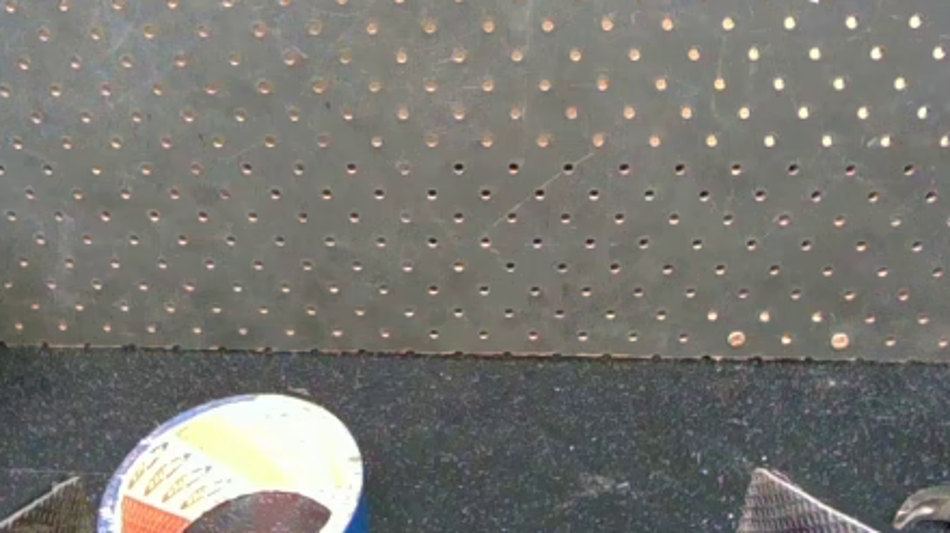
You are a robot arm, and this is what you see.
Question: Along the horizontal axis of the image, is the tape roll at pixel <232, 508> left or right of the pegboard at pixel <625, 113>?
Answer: left

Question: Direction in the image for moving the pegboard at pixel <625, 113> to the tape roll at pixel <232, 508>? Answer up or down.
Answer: down

